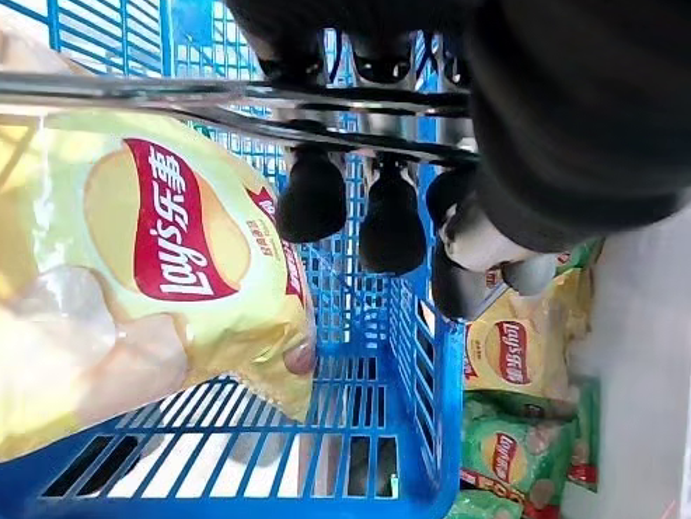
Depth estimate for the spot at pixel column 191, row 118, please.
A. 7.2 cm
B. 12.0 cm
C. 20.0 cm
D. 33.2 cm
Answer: B
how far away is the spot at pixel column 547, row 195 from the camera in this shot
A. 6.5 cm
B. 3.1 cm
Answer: A
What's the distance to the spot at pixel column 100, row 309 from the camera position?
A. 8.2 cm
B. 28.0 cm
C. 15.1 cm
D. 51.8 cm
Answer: C
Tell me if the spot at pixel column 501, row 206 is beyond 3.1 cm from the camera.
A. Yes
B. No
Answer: A
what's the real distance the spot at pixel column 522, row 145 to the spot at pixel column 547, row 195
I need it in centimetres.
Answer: 1.0 cm
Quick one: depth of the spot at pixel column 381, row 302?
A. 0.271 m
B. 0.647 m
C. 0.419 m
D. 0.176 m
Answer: C
